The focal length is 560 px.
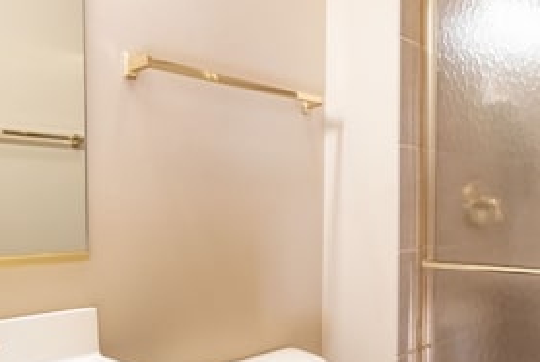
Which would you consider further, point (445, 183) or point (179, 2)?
point (445, 183)

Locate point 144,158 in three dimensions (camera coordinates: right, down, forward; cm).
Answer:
(-27, -5, 127)

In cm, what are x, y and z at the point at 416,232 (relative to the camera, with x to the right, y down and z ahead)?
(43, 15, 159)

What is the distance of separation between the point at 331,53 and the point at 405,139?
354 millimetres

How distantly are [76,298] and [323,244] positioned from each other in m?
0.76

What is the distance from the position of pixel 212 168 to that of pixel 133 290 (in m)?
0.35

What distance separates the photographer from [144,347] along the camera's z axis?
1241mm

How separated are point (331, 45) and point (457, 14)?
373mm

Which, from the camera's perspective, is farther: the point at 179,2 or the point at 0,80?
the point at 179,2

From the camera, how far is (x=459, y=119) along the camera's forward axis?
162 cm

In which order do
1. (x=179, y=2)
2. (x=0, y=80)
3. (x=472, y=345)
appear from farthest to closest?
(x=472, y=345) > (x=179, y=2) > (x=0, y=80)

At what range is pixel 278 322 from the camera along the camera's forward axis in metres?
1.52

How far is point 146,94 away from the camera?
1280 millimetres

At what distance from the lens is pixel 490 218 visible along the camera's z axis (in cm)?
160

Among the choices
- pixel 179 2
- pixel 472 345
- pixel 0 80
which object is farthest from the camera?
pixel 472 345

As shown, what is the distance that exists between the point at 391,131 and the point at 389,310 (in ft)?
1.62

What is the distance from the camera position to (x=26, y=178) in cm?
111

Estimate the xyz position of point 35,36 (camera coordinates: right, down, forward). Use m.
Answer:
(-0.44, -0.27, 1.13)

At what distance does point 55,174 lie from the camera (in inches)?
44.7

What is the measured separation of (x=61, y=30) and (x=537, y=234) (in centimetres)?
128

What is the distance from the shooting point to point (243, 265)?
56.8 inches

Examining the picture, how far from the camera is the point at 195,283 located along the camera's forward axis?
133cm

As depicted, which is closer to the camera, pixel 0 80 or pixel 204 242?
pixel 0 80
